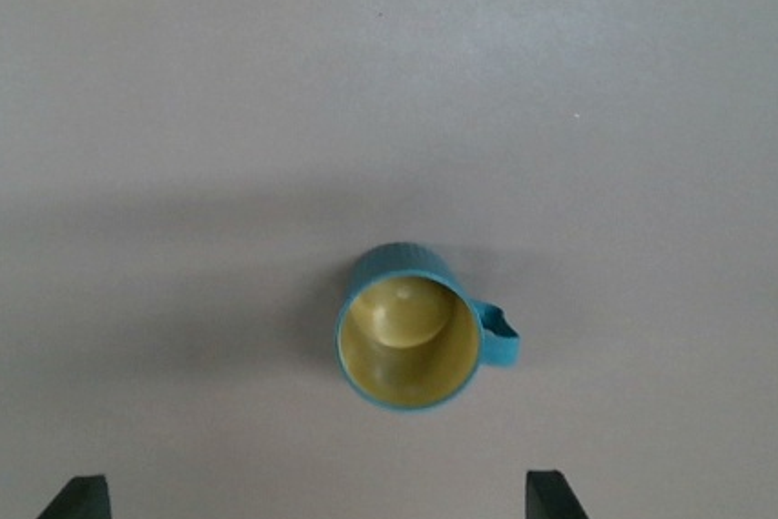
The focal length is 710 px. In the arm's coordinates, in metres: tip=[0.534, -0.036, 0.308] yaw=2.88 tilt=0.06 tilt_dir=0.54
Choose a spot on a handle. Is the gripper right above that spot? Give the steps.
Handle: pixel (500, 339)
Where the gripper would land: (362, 245)
Offset right in the image: about 0.079 m
Offset up in the image: about -0.040 m
Image right, in the arm's axes = (cos(yaw), sin(yaw)) = (cos(2.88), sin(2.88)) = (-0.966, 0.259)
Image up, in the arm's axes = (-sin(yaw), cos(yaw)) = (-0.259, -0.966)
Move = offset right * image right + offset up * image up = 0.079 * (-0.966, 0.259) + (-0.040) * (-0.259, -0.966) = (-0.066, 0.059) m
Goal = tip + move = (0.534, -0.036) + (-0.066, 0.059) = (0.468, 0.023) m
Distance to move = sqrt((-0.066)^2 + 0.059^2) = 0.089 m
Lined up (within 0.02 m)? 0.089 >= 0.02, so no
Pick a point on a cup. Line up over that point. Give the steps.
Cup: pixel (416, 335)
Where the gripper would land: (362, 245)
Offset right in the image: about 0.035 m
Offset up in the image: about -0.061 m
Image right, in the arm's axes = (cos(yaw), sin(yaw)) = (cos(2.88), sin(2.88)) = (-0.966, 0.259)
Image up, in the arm's axes = (-sin(yaw), cos(yaw)) = (-0.259, -0.966)
Move = offset right * image right + offset up * image up = 0.035 * (-0.966, 0.259) + (-0.061) * (-0.259, -0.966) = (-0.018, 0.068) m
Goal = tip + move = (0.534, -0.036) + (-0.018, 0.068) = (0.516, 0.032) m
Distance to move = sqrt((-0.018)^2 + 0.068^2) = 0.070 m
Lined up before the move (within 0.02 m)? 0.070 >= 0.02, so no
